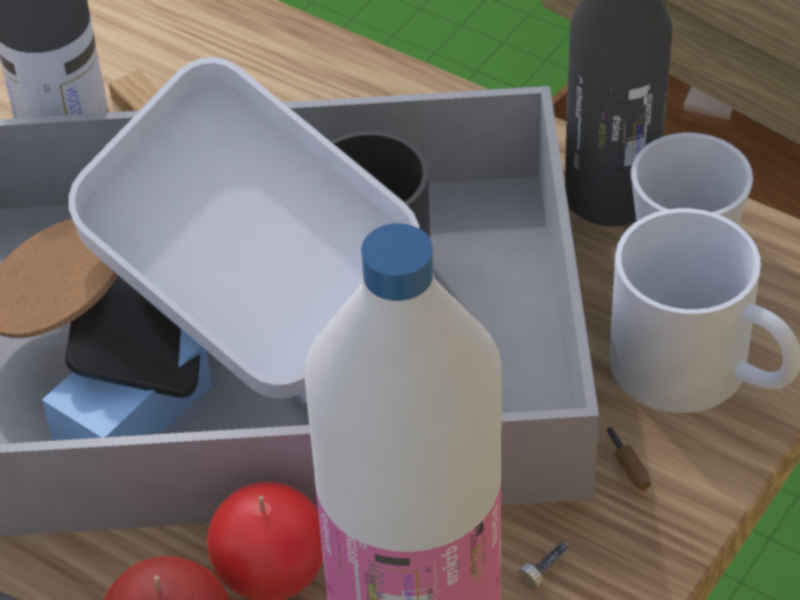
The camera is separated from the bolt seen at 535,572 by 1114 mm.
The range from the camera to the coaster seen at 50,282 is 1196 mm.
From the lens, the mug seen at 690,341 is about 1154 mm away.
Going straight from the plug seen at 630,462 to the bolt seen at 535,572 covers 94 mm.
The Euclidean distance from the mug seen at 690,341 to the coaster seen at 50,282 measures 366 mm.
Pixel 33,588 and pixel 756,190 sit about 1297 mm from each other.
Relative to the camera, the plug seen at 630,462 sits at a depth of 1165 mm.
